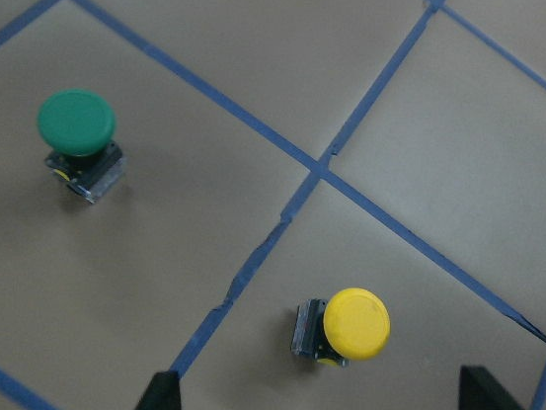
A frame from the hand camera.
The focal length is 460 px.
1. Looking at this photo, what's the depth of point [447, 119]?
407 millimeters
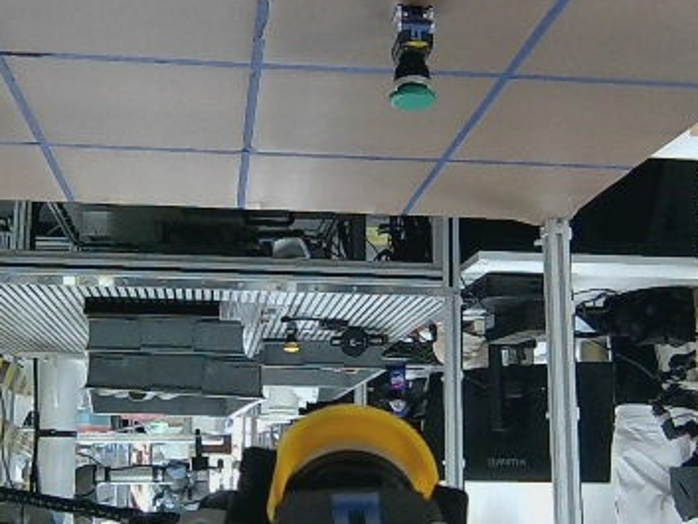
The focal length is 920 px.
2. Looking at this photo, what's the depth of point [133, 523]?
228 millimeters
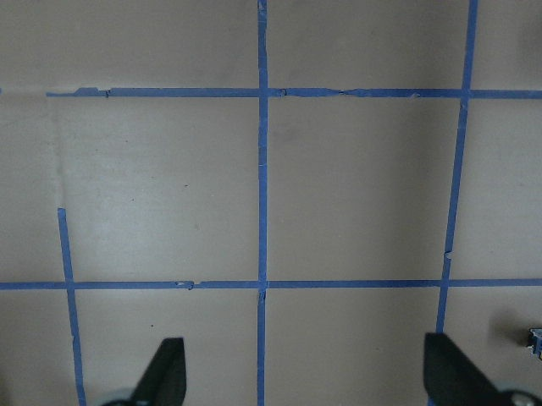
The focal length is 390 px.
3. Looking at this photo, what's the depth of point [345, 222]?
496 millimeters
